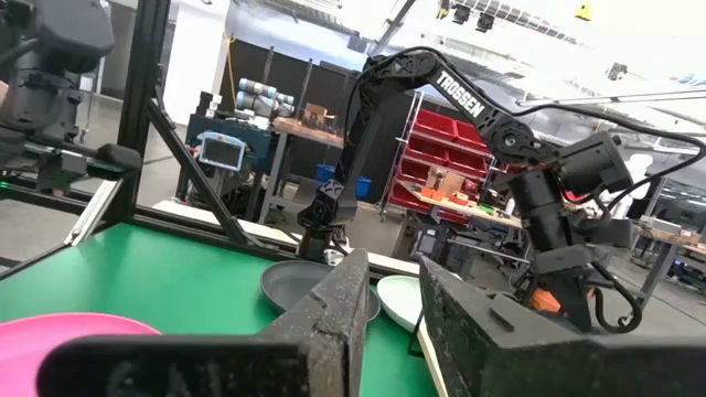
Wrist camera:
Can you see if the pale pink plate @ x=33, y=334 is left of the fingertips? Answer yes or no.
yes

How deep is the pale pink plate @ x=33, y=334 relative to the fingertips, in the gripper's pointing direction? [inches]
6.2

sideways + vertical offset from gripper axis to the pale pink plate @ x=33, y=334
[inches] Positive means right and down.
-11.9, 6.7

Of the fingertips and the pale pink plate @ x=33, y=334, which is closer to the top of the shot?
the fingertips

